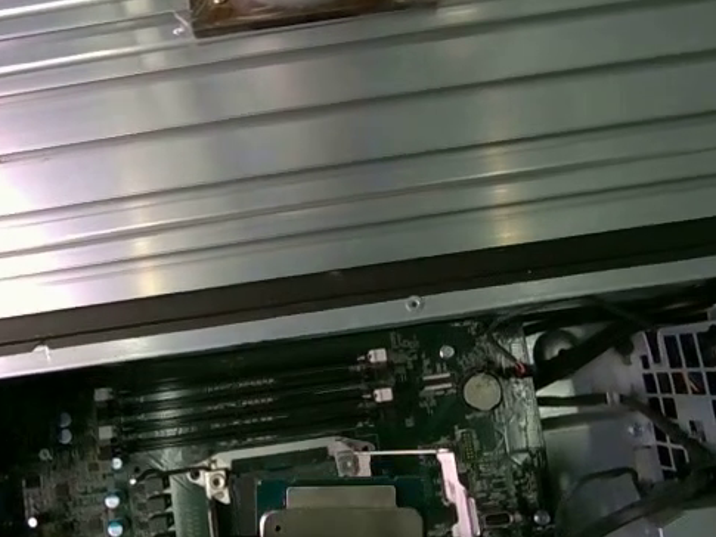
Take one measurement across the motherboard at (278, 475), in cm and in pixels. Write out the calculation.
Actual span ≈ 29.1 cm
Endpoints: (12, 484), (543, 468)
Span in pixels = √((543 − 12)² + (484 − 468)²) = 531 px
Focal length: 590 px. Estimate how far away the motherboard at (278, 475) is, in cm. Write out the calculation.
Depth = focal length × actual span / span in pixels = 590 × 29.1 / 531 = 32.3 cm
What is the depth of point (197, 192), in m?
0.366
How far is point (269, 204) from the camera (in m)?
0.364
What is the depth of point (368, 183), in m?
0.362
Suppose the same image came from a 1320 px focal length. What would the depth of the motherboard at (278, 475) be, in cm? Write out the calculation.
Depth = focal length × actual span / span in pixels = 1320 × 29.1 / 531 = 72.3 cm
